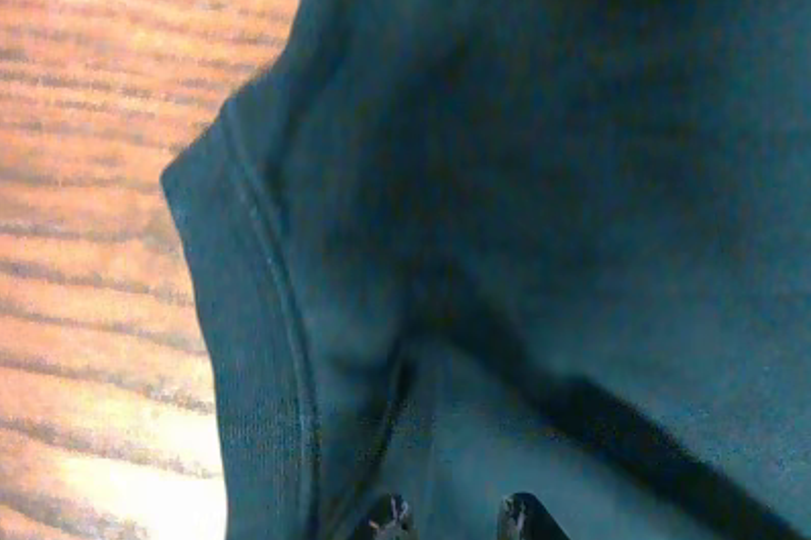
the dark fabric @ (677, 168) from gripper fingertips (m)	0.090
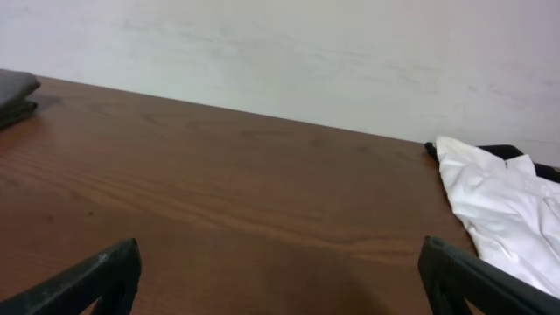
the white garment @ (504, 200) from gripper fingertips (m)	0.423
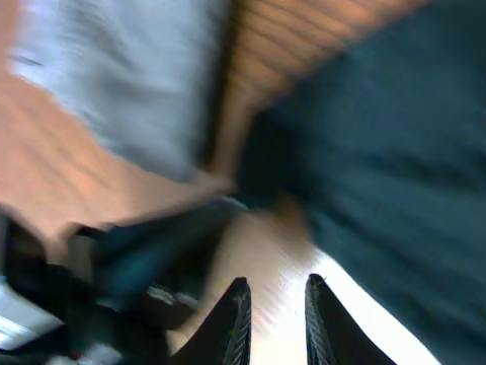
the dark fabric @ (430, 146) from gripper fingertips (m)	0.136
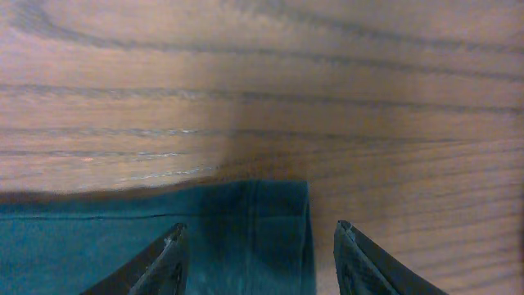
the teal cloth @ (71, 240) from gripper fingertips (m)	0.083
